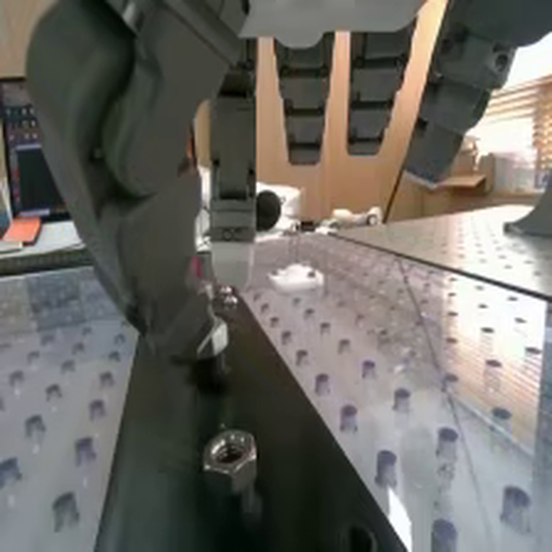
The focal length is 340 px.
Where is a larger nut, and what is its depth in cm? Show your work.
Pixel: (227, 466)
Endpoints: (203, 463), (255, 463)
Size in pixels = 255 - 203 = 52 px
Real size: about 1.3 cm
Distance from the camera = focal length * real size / size in pixels = 340 * 1.3 / 52 = 8.5 cm
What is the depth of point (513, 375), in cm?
14.4
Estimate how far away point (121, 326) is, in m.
0.239
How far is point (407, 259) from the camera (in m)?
0.338
